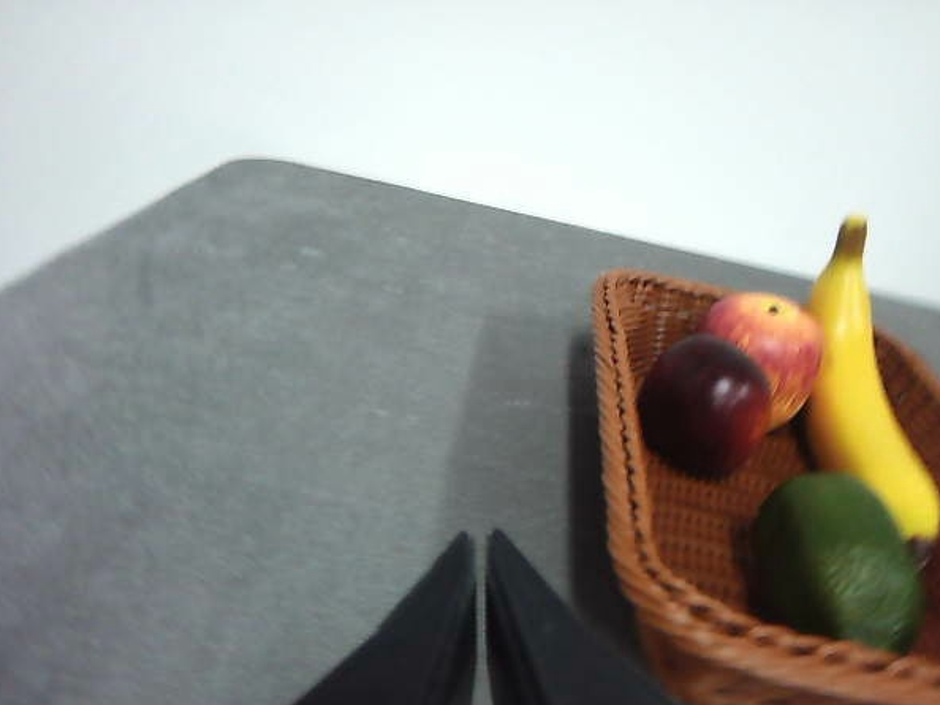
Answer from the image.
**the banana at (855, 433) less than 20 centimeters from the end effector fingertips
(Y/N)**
N

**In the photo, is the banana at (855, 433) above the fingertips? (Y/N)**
Y.

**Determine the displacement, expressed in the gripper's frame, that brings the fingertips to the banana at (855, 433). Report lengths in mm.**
The hand-frame displacement from the fingertips to the banana at (855, 433) is 184 millimeters to the right, 80 millimeters down and 222 millimeters forward.

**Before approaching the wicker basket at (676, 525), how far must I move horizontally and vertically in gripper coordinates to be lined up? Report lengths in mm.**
It's 88 millimeters to the right and 106 millimeters down.

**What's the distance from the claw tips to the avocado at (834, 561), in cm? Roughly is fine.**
It measures 19 centimeters.

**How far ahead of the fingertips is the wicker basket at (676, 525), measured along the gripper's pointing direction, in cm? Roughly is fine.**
18 centimeters or so.

